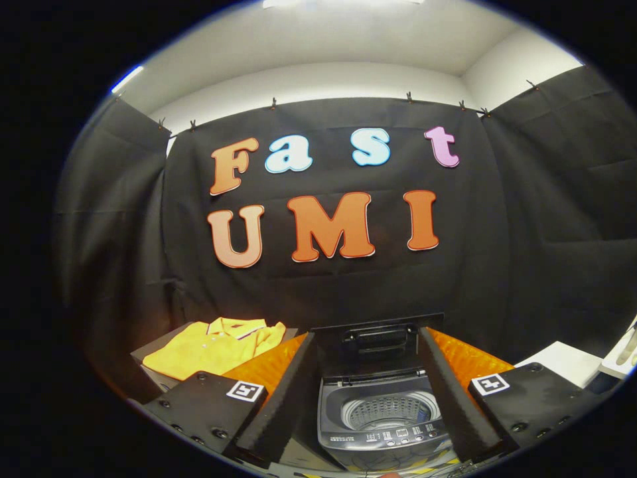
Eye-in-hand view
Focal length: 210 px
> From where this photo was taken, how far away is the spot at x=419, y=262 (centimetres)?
About 89.7 cm from the camera.
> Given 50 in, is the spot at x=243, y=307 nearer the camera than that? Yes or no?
Yes.
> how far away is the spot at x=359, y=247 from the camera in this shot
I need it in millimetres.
It's 930 mm away.
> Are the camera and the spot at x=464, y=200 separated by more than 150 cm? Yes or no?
No.
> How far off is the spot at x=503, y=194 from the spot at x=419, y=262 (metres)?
roughly 0.676 m
